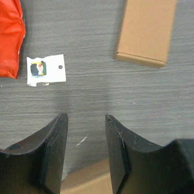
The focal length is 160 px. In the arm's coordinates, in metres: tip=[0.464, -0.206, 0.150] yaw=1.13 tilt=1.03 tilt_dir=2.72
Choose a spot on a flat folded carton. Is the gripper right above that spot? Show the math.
Flat folded carton: pixel (146, 30)
Spot straight below the gripper: (88, 119)
Gap right in the image ≈ 0.097 m
Gap up in the image ≈ 0.146 m
Image right, in the arm's axes = (cos(yaw), sin(yaw)) = (cos(1.13), sin(1.13)) = (0.427, 0.904)
Image up, in the arm's axes = (-sin(yaw), cos(yaw)) = (-0.904, 0.427)
Move = gap right × image right + gap up × image up = 0.097 × (0.427, 0.904) + 0.146 × (-0.904, 0.427) = (-0.091, 0.150) m
Goal = tip + move = (0.464, -0.206) + (-0.091, 0.150) = (0.373, -0.056) m
Distance to move = √((-0.091)² + 0.150²) = 0.175 m
Lined up (within 0.02 m)? 0.175 ≥ 0.02, so no
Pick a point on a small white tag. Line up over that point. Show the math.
Small white tag: pixel (45, 70)
Spot straight below the gripper: (88, 119)
Gap right in the image ≈ -0.074 m
Gap up in the image ≈ 0.084 m
Image right, in the arm's axes = (cos(yaw), sin(yaw)) = (cos(1.13), sin(1.13)) = (0.427, 0.904)
Image up, in the arm's axes = (-sin(yaw), cos(yaw)) = (-0.904, 0.427)
Move = gap right × image right + gap up × image up = -0.074 × (0.427, 0.904) + 0.084 × (-0.904, 0.427) = (-0.108, -0.031) m
Goal = tip + move = (0.464, -0.206) + (-0.108, -0.031) = (0.356, -0.237) m
Distance to move = √((-0.108)² + (-0.031)²) = 0.112 m
Lined up already (within 0.02 m)? 0.112 ≥ 0.02, so no
